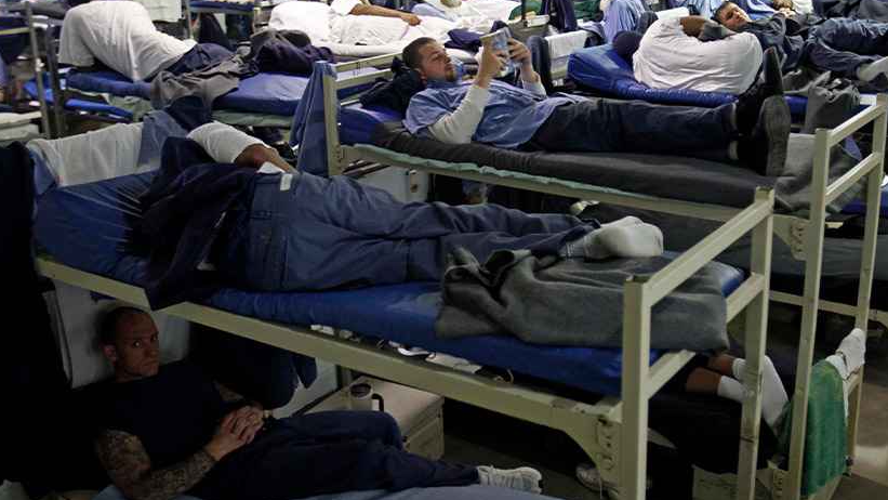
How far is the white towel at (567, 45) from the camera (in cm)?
628.5
